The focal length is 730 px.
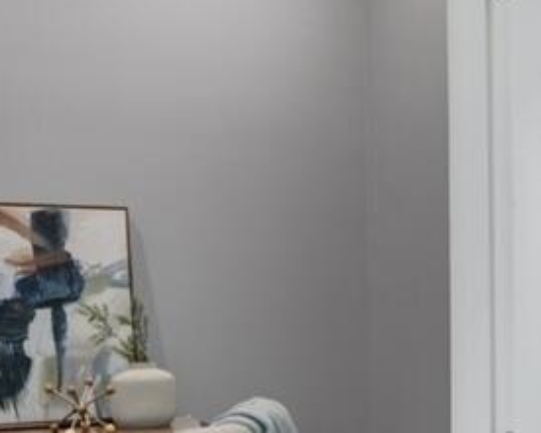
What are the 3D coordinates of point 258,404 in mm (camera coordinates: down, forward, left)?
(432, 1667, 29)

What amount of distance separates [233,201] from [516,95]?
1861mm

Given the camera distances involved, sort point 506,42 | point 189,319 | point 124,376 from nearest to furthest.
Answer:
1. point 506,42
2. point 124,376
3. point 189,319

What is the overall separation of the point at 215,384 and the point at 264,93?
118 cm

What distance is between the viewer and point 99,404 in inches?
95.6

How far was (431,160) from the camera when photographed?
2819mm

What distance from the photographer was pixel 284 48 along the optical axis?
3.08m

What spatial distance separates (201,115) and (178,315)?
30.8 inches

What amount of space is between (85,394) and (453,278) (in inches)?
62.1

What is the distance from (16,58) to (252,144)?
3.19 feet

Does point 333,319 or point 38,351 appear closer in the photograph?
point 38,351

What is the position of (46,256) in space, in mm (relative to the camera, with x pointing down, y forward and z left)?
(137, 2433, 774)

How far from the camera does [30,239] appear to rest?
2421mm

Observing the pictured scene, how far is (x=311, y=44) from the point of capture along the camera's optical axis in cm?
315

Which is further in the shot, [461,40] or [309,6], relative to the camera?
[309,6]

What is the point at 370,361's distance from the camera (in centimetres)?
309

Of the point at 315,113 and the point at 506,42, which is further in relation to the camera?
the point at 315,113

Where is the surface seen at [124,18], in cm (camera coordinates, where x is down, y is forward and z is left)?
(-74, 275, 55)

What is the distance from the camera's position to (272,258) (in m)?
2.96

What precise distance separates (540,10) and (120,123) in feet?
6.07

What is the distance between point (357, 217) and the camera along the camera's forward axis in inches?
125

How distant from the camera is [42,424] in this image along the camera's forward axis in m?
2.31

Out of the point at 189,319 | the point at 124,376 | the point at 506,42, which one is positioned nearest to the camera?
the point at 506,42
